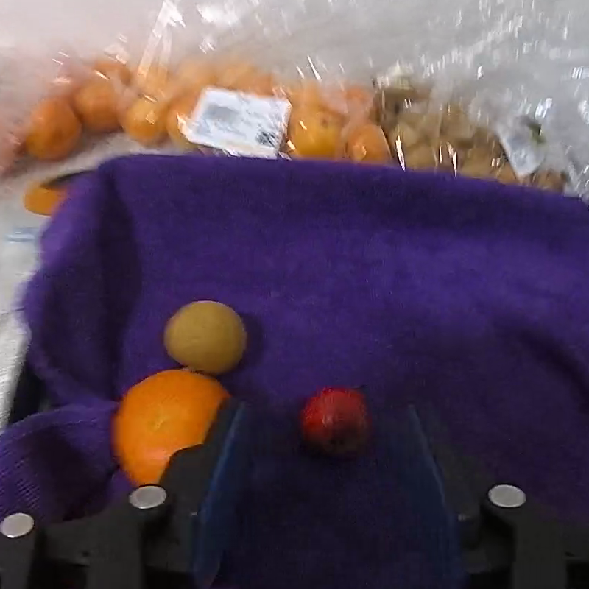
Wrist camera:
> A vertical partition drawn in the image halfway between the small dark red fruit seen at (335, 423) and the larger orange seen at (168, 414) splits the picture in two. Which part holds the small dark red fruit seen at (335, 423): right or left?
Right.
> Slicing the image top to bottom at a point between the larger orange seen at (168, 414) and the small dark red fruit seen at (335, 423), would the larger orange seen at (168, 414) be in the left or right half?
Left.
